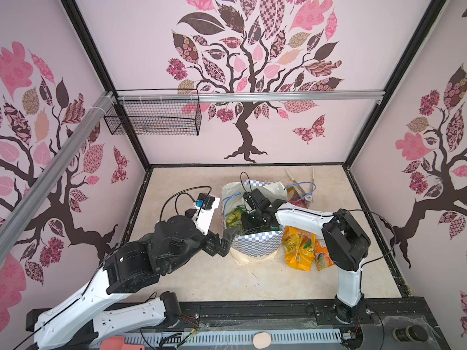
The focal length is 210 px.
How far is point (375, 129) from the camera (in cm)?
104.2
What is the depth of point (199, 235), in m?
0.485
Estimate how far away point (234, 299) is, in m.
0.800
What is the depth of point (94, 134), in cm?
83.6
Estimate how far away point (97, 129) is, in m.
0.848
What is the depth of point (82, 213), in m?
0.768
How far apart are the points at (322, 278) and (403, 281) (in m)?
0.346
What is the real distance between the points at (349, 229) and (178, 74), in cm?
85.7
